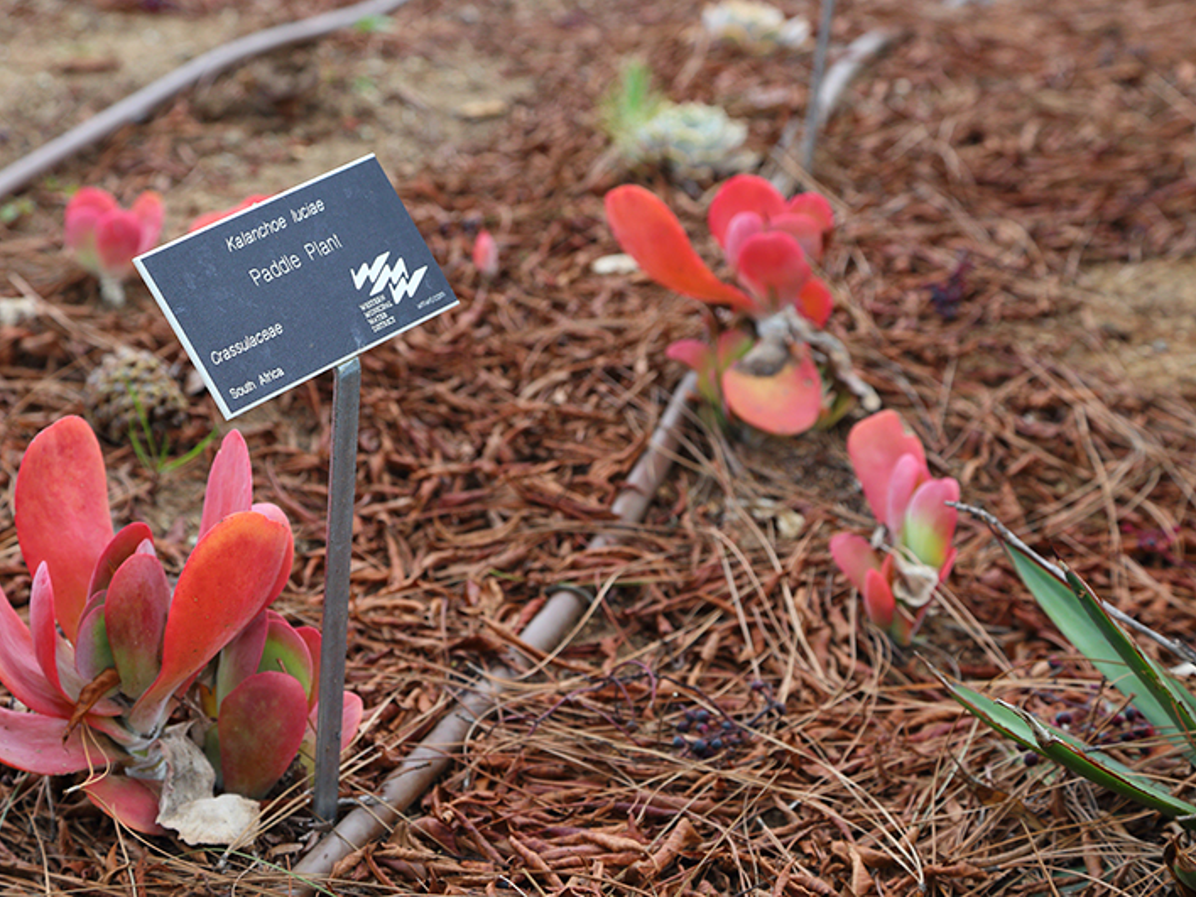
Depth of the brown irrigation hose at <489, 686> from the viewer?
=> I'd say 91.2 centimetres.
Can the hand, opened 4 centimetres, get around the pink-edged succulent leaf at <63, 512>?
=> No
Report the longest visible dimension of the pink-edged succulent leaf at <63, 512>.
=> 11.8 centimetres.
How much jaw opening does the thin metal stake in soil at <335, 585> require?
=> roughly 1.0 centimetres
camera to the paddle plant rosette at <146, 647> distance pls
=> Roughly 74.5 centimetres.
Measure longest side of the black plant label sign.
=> Roughly 12.7 centimetres at its longest.
